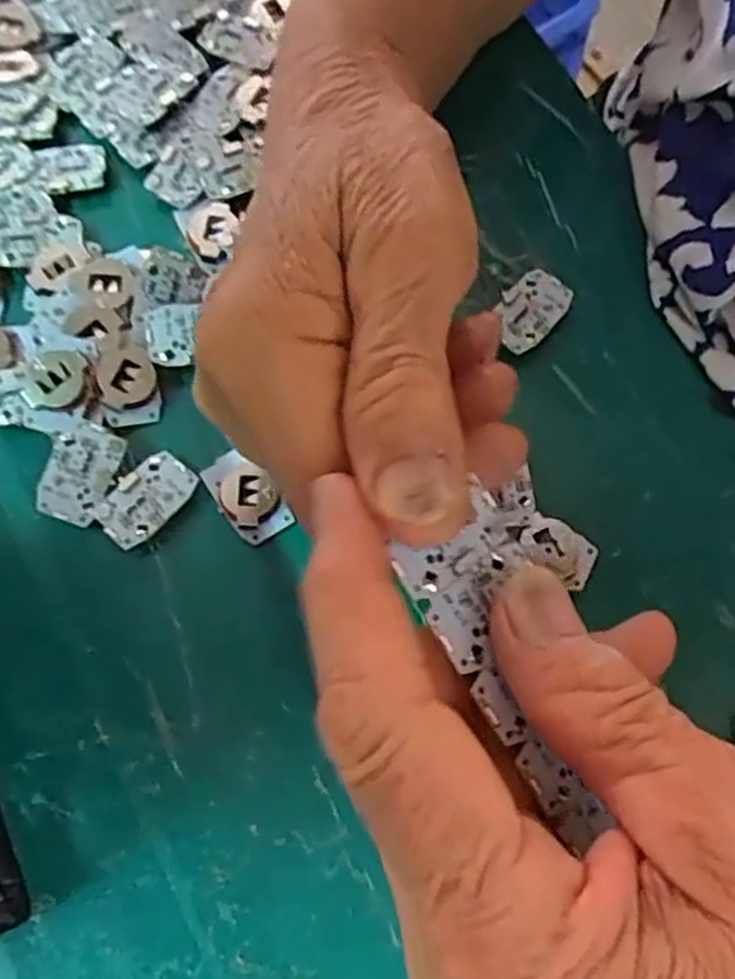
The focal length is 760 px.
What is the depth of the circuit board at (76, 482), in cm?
22.4
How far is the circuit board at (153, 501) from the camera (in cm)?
22.6
